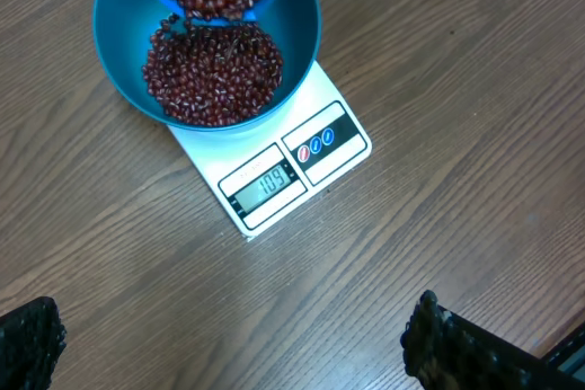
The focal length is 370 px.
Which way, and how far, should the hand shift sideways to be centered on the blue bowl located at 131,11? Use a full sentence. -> Taken left-right from the claw, the blue bowl located at 131,11 is located 92 millimetres left.
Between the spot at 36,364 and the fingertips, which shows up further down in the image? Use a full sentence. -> In the image, the spot at 36,364 appears further down.
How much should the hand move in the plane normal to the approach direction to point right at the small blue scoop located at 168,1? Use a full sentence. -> To center the small blue scoop located at 168,1 on the tool axis, the gripper moves 48 millimetres left and 77 millimetres up.
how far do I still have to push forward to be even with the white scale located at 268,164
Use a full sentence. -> Counting only the direction the gripper points, the white scale is ahead of the jaw tips by 250 millimetres.
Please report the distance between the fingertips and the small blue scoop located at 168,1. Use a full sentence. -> The small blue scoop located at 168,1 is located 219 millimetres from the end effector's fingertips.
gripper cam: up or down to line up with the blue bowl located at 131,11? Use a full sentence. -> To point straight at the blue bowl located at 131,11, the robot's hand shifts in its camera picture up.
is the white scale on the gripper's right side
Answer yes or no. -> Yes
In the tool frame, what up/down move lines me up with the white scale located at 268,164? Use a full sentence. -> For the arm to point straight at the white scale located at 268,164, its up/down shift in the gripper's own frame is 59 millimetres down.
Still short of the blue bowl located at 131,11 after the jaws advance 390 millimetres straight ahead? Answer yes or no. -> No
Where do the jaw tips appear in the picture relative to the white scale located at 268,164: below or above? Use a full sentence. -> In the picture, the jaw tips are below the white scale located at 268,164.
